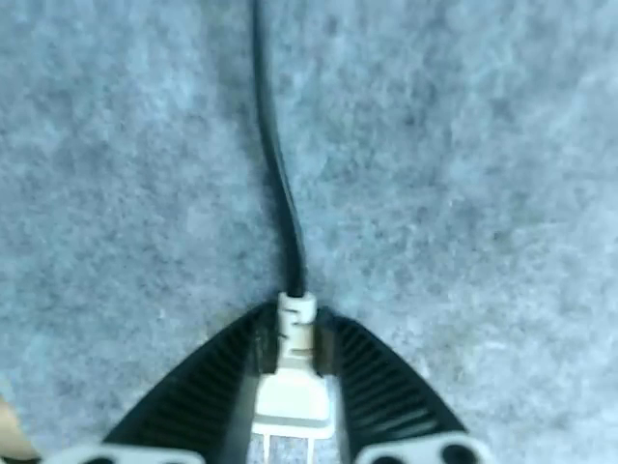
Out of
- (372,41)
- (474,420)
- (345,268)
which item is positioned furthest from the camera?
(474,420)

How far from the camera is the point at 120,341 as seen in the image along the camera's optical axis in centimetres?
11.2

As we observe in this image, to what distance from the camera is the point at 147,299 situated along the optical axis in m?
0.107

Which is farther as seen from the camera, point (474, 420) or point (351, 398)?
point (474, 420)

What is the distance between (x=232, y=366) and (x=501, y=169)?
0.073 meters

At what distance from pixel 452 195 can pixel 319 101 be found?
0.121 ft

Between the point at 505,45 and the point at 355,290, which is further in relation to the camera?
the point at 355,290

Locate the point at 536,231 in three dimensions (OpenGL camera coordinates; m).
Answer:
(0.051, 0.000, -0.104)

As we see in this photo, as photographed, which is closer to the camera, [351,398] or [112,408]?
[351,398]

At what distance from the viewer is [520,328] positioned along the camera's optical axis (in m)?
0.115

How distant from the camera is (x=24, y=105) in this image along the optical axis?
0.086 meters

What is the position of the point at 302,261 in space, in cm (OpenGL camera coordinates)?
(-0.4, -0.7, -10.3)

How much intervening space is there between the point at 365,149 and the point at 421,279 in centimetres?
3.6

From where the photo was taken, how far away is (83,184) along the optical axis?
0.094 metres

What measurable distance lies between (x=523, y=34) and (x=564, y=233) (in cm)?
4.7

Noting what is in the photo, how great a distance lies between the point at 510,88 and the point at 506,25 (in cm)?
1.2

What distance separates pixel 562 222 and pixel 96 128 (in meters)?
0.105

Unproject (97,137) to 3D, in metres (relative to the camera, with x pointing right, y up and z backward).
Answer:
(-0.045, 0.019, -0.089)

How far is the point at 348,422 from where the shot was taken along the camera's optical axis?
85mm

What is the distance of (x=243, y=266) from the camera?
4.11 inches

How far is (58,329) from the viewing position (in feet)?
0.360

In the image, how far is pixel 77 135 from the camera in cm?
8.9

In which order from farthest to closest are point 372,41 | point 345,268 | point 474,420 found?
point 474,420, point 345,268, point 372,41
